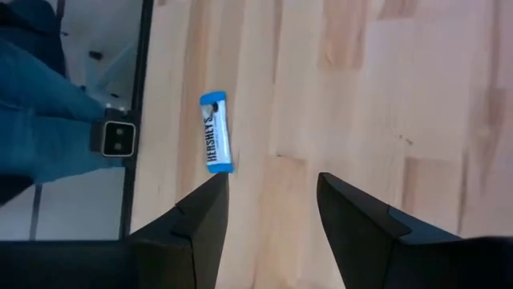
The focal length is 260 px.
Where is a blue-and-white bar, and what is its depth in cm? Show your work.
Position in the image: (216, 133)
Edge pixels: (204, 134), (227, 131)
Apparent size = √((227 − 204)² + (134 − 131)²) = 23 px
Actual size ≈ 2.8 cm
Depth = focal length × actual size ÷ apparent size = 260 × 2.8 ÷ 23 = 31.7 cm
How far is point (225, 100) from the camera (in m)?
0.310
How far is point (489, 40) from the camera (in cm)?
21.8
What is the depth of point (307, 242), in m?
0.269
